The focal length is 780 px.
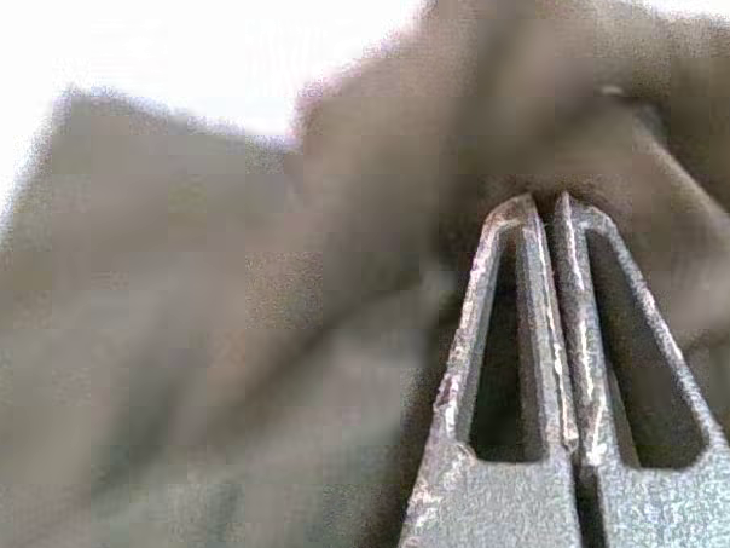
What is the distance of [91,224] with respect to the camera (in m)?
0.15

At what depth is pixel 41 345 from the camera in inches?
5.69

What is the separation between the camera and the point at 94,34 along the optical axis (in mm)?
181

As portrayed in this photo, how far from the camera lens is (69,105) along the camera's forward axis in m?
0.17

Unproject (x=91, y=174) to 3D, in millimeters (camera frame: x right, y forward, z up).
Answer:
(-50, 153, 19)

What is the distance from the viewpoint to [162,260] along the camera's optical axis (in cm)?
14.7

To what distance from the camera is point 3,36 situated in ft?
0.61

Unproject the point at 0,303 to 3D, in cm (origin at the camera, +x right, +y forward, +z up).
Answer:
(-6.3, 14.9, -0.5)

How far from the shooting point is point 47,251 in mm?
149

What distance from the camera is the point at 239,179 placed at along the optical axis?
153 millimetres

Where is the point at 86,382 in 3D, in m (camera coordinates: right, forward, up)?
(-0.046, 0.142, -0.018)

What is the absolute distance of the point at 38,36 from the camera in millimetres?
183
